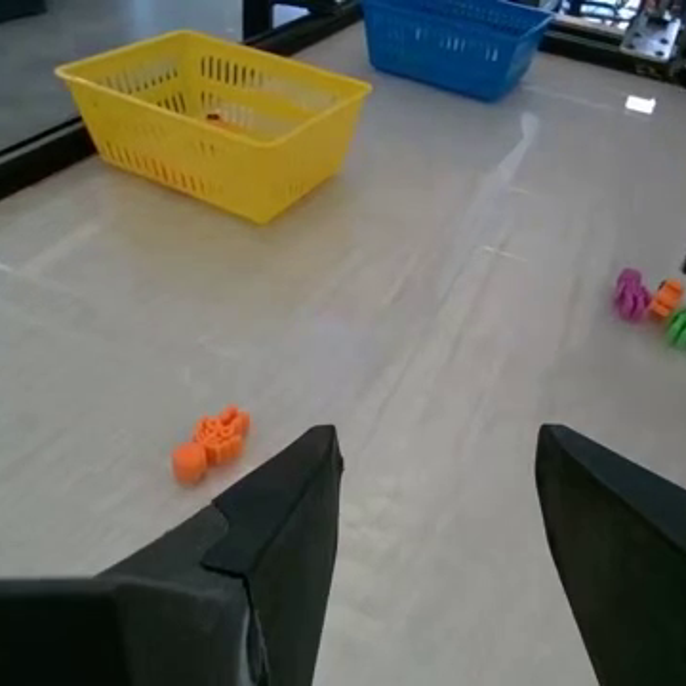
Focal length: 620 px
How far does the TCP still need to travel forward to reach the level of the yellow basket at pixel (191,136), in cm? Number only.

26

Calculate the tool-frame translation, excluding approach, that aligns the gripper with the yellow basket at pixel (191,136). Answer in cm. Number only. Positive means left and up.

(+12, +5)

